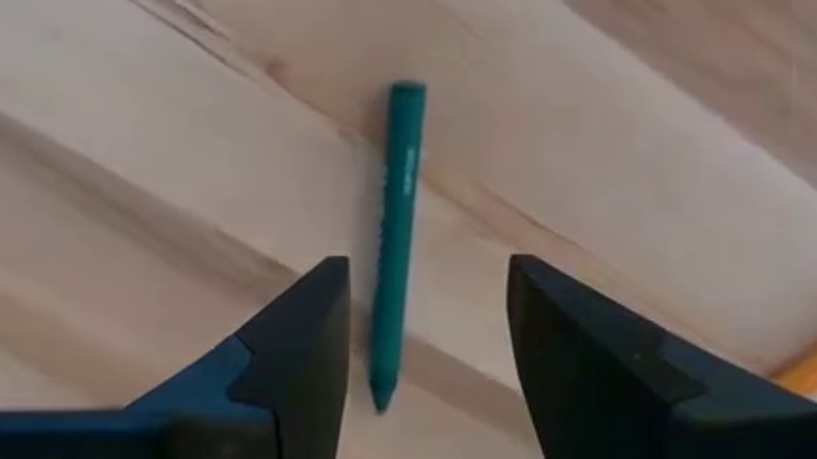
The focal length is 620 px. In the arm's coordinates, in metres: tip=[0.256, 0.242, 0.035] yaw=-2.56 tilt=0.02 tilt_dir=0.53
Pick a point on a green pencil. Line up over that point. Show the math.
Green pencil: at (397, 239)
Where the gripper would land: (425, 194)
Offset right in the image ≈ -0.007 m
Offset up in the image ≈ -0.011 m
Image right, in the arm's axes = (cos(yaw), sin(yaw)) = (cos(-2.56), sin(-2.56)) = (-0.836, -0.549)
Image up, in the arm's axes = (-sin(yaw), cos(yaw)) = (0.549, -0.836)
Move = offset right × image right + offset up × image up = -0.007 × (-0.836, -0.549) + (-0.011) × (0.549, -0.836) = (0.000, 0.013) m
Goal = tip + move = (0.256, 0.242) + (0.000, 0.013) = (0.256, 0.255) m
Distance to move = √(0.000² + 0.013²) = 0.013 m
Lined up before the move (within 0.02 m)? 0.013 < 0.02, so yes
